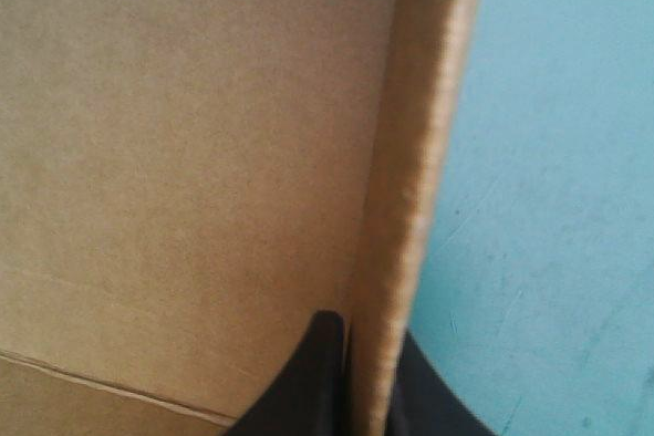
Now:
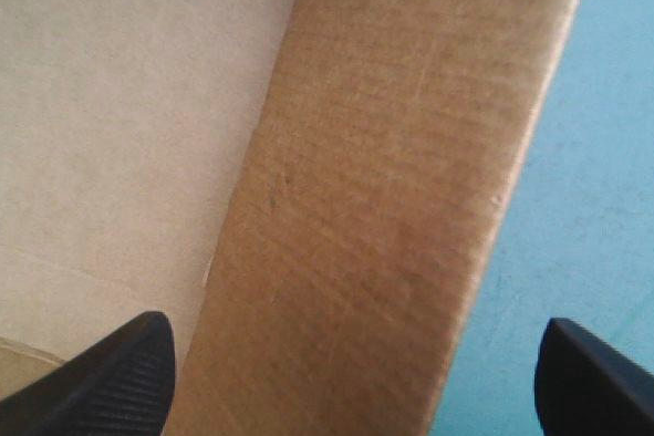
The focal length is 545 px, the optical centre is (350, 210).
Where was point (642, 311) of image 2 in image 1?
[641, 300]
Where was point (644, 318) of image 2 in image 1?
[644, 306]
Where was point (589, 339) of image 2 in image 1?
on the gripper
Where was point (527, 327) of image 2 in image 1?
[543, 314]
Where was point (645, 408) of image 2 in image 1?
on the gripper
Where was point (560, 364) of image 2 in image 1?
on the gripper
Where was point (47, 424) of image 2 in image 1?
on the gripper
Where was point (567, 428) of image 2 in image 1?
on the gripper
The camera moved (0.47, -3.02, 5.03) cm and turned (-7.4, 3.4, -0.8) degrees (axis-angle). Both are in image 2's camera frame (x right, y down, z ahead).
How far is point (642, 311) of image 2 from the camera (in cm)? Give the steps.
Same point in image 1: (641, 300)
Lens distortion: small
With the camera's turn undone = (641, 300) rotated by (7.4, -3.4, 0.8) degrees = (596, 231)
Shift in y = 231 - 311 = -80 px
Pixels from centre = 231 - 210 = 21 px
Depth = (focal length * move down - pixels from centre * move ahead) / shift = (545 * (-3.02) - 21 * 5.03) / (-80) = (-1645.9 - 105.63) / (-80) = -1751.53 / (-80) = 21.9 cm
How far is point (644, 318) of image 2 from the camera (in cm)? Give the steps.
Same point in image 1: (644, 306)
Lens distortion: small
With the camera's turn undone = (644, 306) rotated by (7.4, -3.4, 0.8) degrees = (599, 237)
Shift in y = 237 - 318 = -81 px
Pixels from centre = 237 - 210 = 27 px
Depth = (focal length * move down - pixels from centre * move ahead) / shift = (545 * (-3.02) - 27 * 5.03) / (-81) = (-1645.9 - 135.81) / (-81) = -1781.71 / (-81) = 22.0 cm
